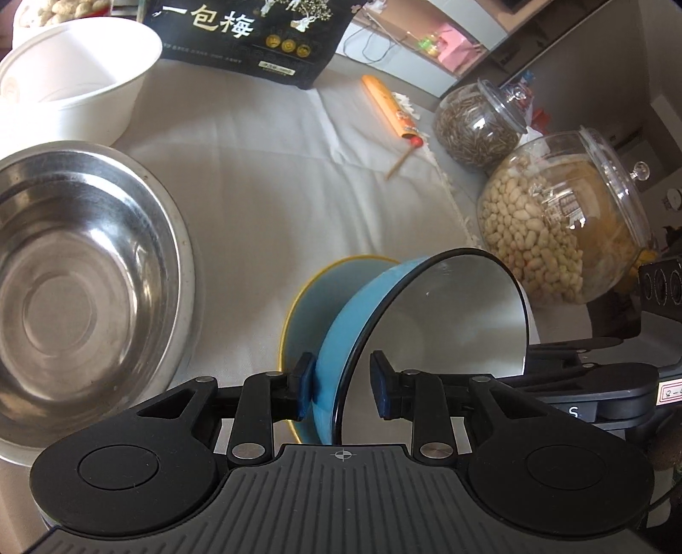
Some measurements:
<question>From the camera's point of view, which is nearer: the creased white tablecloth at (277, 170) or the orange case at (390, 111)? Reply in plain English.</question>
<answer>For the creased white tablecloth at (277, 170) versus the orange case at (390, 111), closer to the camera is the creased white tablecloth.</answer>
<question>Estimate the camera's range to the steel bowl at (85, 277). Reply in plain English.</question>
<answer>The steel bowl at (85, 277) lies at roughly 6.0 inches from the camera.</answer>
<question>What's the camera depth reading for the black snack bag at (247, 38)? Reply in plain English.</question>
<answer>The camera is separated from the black snack bag at (247, 38) by 10.8 inches.</answer>
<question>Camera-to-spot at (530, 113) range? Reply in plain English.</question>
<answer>From where the picture was taken, the spot at (530, 113) is about 100.6 inches away.</answer>
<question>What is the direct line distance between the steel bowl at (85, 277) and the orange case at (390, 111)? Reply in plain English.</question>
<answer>The orange case at (390, 111) lies at a distance from the steel bowl at (85, 277) of about 18.3 inches.</answer>
